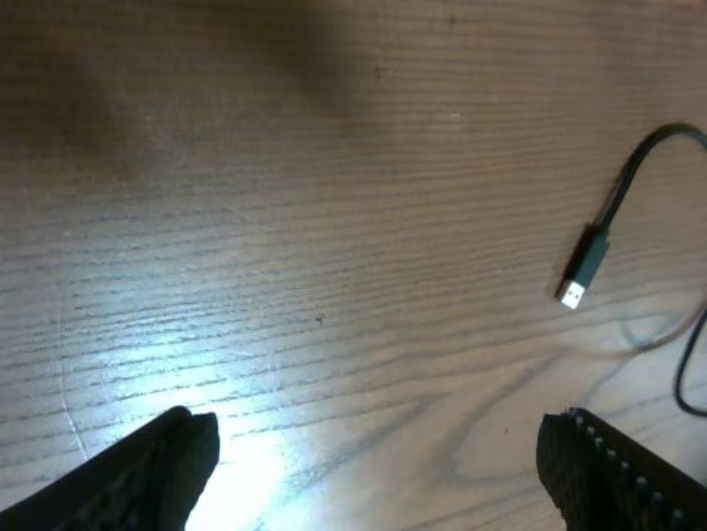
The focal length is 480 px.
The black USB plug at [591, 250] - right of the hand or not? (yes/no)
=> Yes
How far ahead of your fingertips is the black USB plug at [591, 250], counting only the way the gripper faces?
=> 157 mm
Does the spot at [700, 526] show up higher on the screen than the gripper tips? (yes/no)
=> No
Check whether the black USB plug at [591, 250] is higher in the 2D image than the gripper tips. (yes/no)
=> Yes
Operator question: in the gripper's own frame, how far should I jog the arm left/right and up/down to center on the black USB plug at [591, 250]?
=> 110 mm to the right; 29 mm down
